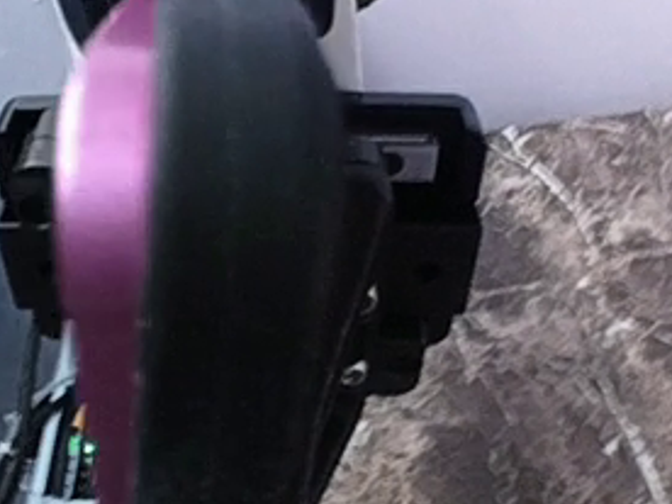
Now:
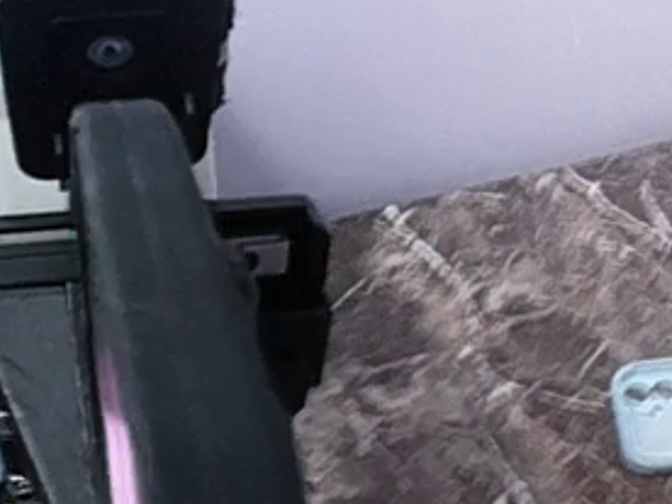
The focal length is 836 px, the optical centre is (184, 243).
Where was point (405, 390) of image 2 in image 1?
[517, 318]
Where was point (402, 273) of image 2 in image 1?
[520, 197]
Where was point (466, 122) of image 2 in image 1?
[592, 48]
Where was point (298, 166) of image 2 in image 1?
[415, 79]
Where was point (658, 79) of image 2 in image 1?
out of view
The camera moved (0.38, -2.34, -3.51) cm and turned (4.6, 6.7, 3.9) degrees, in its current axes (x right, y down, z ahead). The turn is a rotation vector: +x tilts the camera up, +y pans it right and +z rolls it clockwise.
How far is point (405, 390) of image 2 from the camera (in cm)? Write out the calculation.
Same point in image 1: (517, 318)
Lens distortion: too large to triangulate
Depth by eye: about 50.7 cm
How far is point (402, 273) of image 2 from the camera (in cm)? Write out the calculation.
Same point in image 1: (520, 197)
Lens distortion: too large to triangulate
Depth by eye: about 60.2 cm
